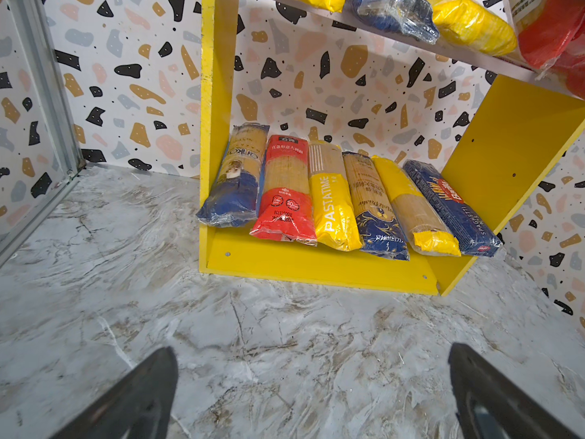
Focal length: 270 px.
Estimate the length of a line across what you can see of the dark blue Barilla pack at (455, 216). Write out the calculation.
Real span ~ 26.7 cm
Edges: (406, 161), (490, 256)
Apparent span = sqrt((490 - 406)**2 + (256 - 161)**2) = 127 px
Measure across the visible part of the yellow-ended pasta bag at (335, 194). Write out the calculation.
Real span ~ 6.3 cm
Edges: (312, 200), (349, 192)
Apparent span = sqrt((349 - 312)**2 + (200 - 192)**2) = 38 px
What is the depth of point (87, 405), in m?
0.310
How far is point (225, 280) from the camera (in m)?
0.480
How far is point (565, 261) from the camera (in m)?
0.726
